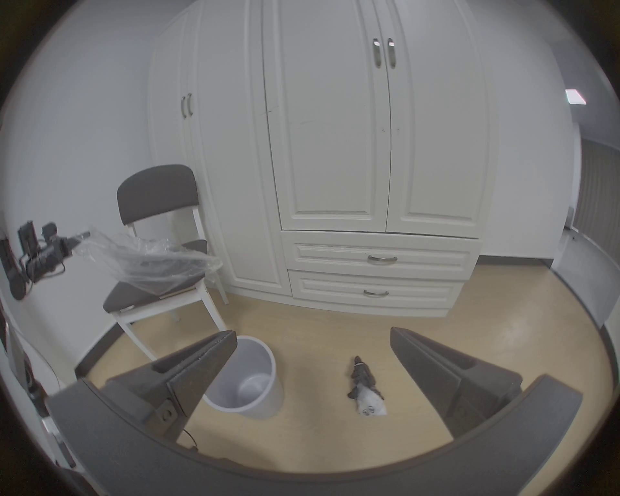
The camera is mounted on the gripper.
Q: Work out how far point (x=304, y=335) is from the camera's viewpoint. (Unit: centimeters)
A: 71.9 cm
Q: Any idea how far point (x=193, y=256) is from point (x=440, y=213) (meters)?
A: 0.820 m
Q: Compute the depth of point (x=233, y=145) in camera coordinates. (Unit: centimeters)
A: 55.1 cm
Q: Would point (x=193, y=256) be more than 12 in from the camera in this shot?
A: Yes
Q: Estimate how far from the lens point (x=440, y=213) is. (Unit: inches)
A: 18.9 in
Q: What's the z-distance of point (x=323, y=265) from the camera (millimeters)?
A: 687 mm
